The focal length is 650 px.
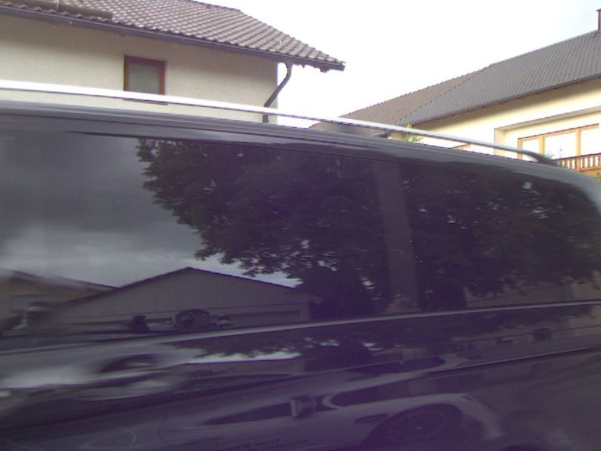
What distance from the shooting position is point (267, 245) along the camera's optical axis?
6.81 feet

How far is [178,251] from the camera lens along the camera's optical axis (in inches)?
100

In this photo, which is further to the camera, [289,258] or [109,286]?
[289,258]

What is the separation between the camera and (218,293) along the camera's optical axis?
219 centimetres

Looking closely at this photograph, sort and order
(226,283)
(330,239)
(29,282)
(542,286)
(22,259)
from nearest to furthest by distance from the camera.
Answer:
1. (22,259)
2. (29,282)
3. (330,239)
4. (226,283)
5. (542,286)

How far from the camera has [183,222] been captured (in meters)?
2.42

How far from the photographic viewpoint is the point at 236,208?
7.55 ft

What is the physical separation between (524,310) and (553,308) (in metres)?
0.20

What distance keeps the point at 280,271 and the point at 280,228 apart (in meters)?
0.13

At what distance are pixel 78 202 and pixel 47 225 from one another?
0.40ft

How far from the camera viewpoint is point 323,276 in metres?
2.08

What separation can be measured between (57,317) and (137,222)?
27.5 inches

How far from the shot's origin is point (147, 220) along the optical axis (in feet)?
9.95

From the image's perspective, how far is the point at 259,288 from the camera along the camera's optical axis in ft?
6.71

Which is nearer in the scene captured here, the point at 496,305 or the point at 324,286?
the point at 324,286

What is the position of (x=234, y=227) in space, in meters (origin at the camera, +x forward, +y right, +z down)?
(2.43, -0.25, 0.01)

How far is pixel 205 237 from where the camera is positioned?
2414 mm

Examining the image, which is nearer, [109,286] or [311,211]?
[109,286]

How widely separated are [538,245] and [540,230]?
0.49 feet

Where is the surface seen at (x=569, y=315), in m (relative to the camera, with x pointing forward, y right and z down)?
(2.57, 1.08, 0.35)

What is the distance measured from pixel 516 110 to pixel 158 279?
2335 cm

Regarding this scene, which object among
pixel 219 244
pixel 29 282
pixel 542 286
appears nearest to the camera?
pixel 29 282

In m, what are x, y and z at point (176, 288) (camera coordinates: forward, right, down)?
(2.20, -0.42, 0.21)
